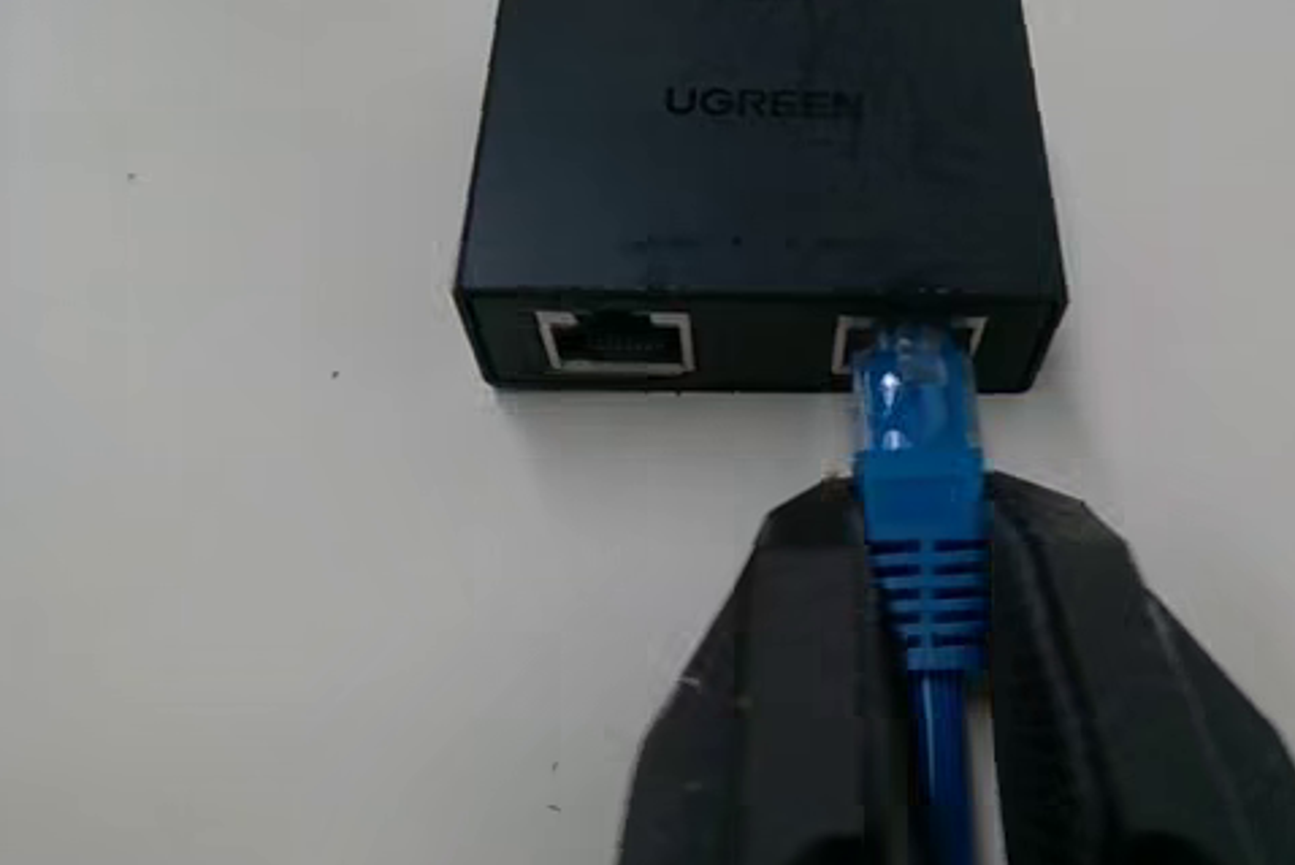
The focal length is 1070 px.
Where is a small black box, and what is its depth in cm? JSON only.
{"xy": [759, 142], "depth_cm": 10.7}
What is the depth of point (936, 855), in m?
0.081
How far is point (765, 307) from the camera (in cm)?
10.1
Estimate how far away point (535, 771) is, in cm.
9.5
